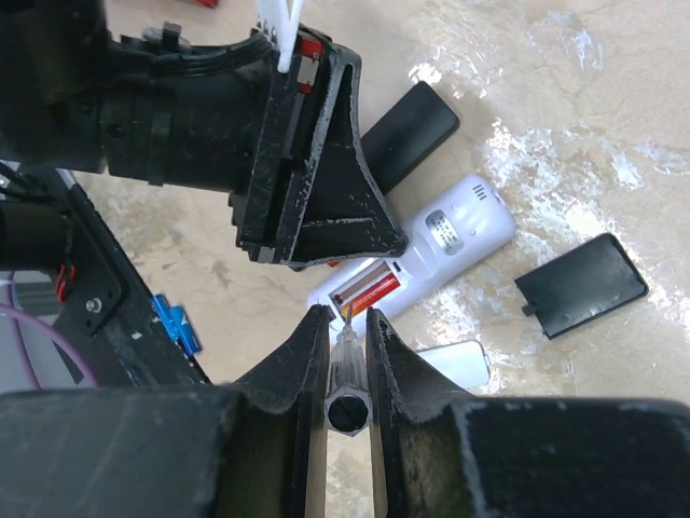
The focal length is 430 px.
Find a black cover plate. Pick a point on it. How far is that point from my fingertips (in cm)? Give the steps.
Where the fingertips would meet: pixel (349, 316), depth ≈ 14.9 cm
Black cover plate: pixel (593, 280), depth ≈ 22.7 cm
Ahead = object depth − fingertip depth = 22.7 − 14.9 = 7.8 cm
Right of the fingertips ≈ 13.1 cm
Down from the fingertips ≈ -1.0 cm
Straight-line distance = √(ahead² + right² + down²) = √(7.8² + 13.1² + (-1.0)²) = 15.3 cm
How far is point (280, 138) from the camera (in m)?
0.17
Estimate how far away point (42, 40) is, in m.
0.10
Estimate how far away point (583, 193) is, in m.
0.23
